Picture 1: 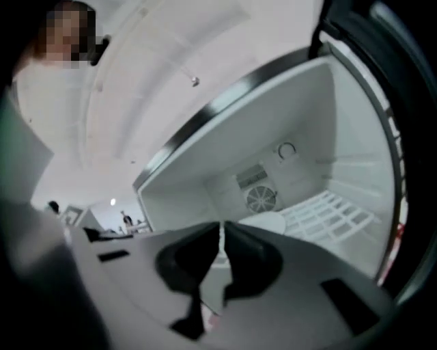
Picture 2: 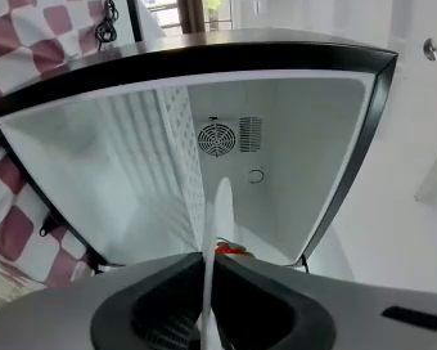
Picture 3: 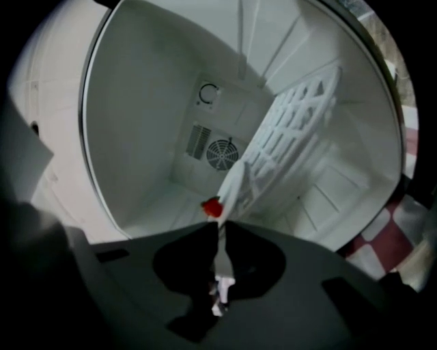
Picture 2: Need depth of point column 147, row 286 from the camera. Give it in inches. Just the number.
2.8
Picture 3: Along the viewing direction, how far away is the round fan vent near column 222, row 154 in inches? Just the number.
9.8
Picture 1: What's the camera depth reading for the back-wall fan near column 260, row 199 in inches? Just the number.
10.7
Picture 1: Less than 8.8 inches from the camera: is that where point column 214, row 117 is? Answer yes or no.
Yes.
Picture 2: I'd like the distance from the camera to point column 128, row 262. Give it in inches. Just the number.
15.3
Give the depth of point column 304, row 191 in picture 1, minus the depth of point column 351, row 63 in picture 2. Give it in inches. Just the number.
4.0
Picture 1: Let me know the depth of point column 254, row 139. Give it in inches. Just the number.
7.0
